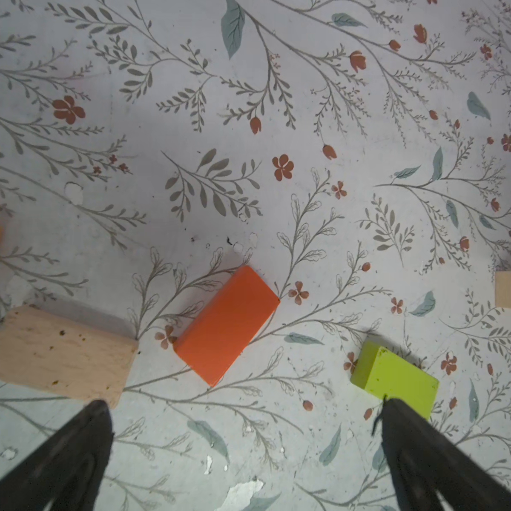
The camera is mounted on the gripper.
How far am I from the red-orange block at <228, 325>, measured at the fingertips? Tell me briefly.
From the end effector fingertips to the red-orange block at <228, 325> it is 7 cm.
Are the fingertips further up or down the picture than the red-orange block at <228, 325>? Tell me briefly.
In the picture, the fingertips appear further down.
